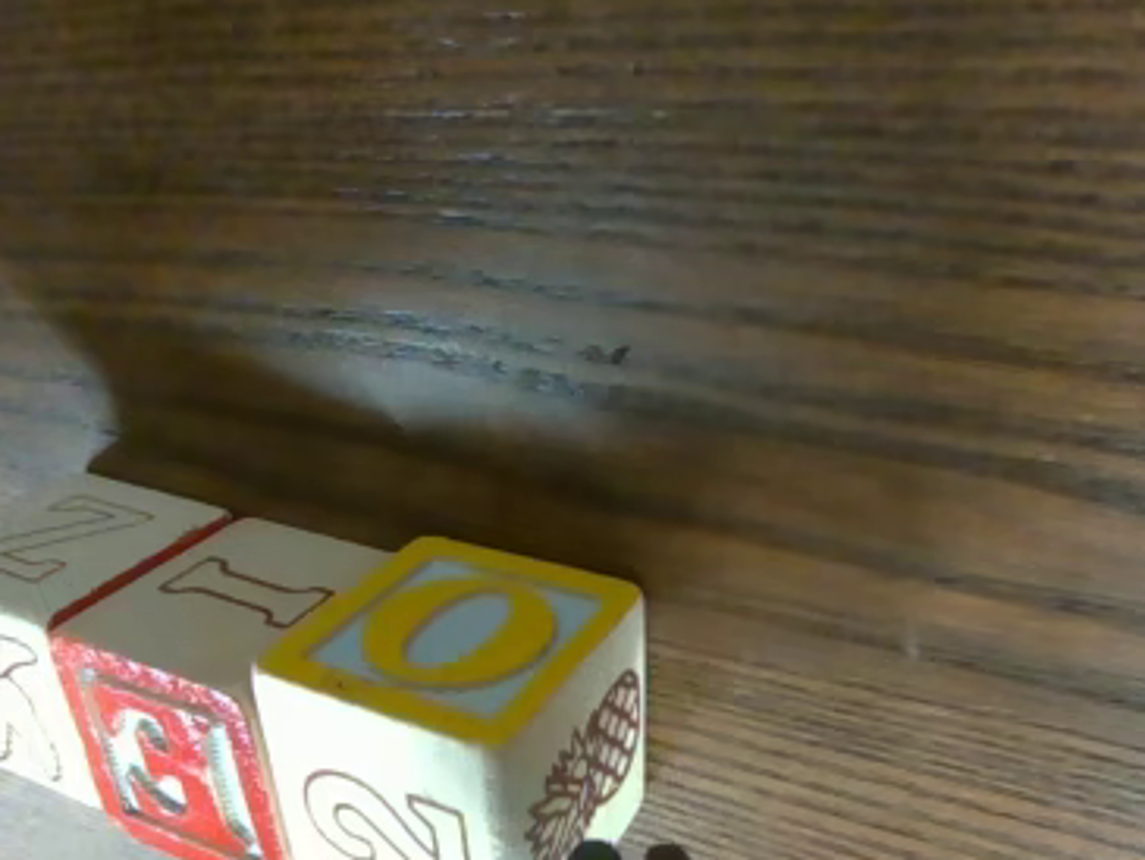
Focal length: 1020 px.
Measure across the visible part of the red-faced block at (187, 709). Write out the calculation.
Physical size ≈ 4.0 cm
Edges: (151, 841), (239, 521)
Apparent size = √((239 - 151)² + (841 - 521)²) = 332 px
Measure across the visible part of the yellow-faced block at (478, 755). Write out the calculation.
Physical size ≈ 4.4 cm
Edges: (257, 703), (642, 794)
Apparent size = √((642 - 257)² + (794 - 703)²) = 396 px
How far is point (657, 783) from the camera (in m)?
0.124
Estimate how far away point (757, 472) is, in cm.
10.0
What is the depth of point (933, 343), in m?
0.087
